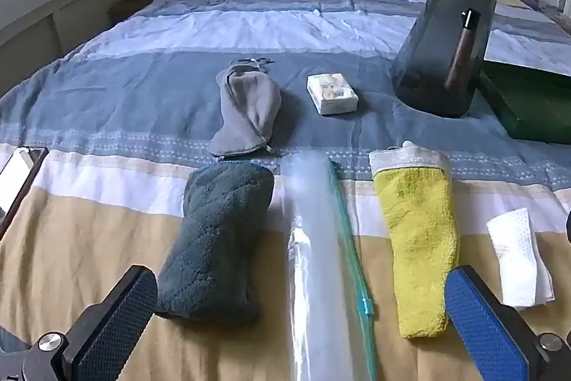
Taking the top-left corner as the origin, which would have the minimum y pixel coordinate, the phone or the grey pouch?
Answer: the grey pouch
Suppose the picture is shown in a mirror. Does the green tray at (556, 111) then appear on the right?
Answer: no
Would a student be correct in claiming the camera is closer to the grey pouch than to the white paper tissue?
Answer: no
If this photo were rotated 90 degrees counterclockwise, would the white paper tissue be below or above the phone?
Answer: above
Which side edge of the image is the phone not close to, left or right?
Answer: right
